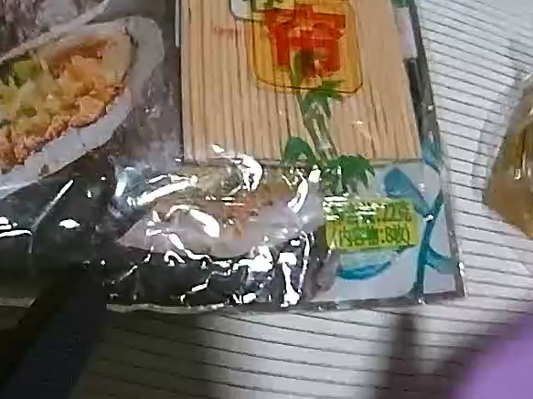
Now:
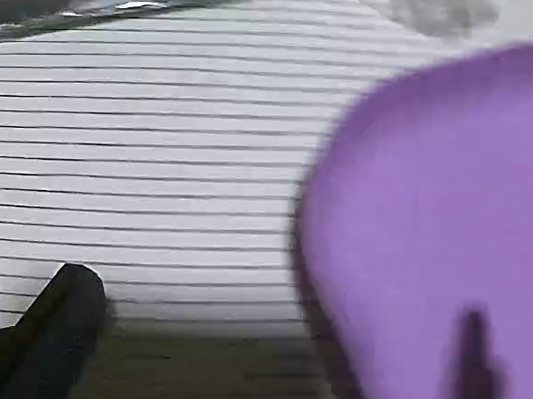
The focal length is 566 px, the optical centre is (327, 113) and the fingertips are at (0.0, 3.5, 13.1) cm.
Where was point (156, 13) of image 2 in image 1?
[386, 307]
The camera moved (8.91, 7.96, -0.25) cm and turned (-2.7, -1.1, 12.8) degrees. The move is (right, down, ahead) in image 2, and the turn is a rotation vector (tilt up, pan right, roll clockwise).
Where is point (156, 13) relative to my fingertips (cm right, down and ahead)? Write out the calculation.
Match in image 1: (386, 307)
Lens distortion: small
With the camera's turn undone = (386, 307) rotated by (2.7, 1.1, -12.8) degrees = (434, 260)
Parallax in x = 434 - 156 = 278 px
Pixels from centre = 434 - 327 = 107 px
Depth = (focal length * move right - pixels from centre * move ahead) / parallax = (566 * 8.91 - 107 * (-0.25)) / 278 = (5043.06 - (-26.75)) / 278 = 5069.81 / 278 = 18.2 cm
Right of the camera ~ -5.7 cm
Down from the camera ~ -3.4 cm
Offset = (right, down, depth) - fingertips = (-5.7, -3.4, 18.2) - (0.0, 3.5, 13.1) = (-5.7, -6.9, 5.1) cm
Between the fingers? no
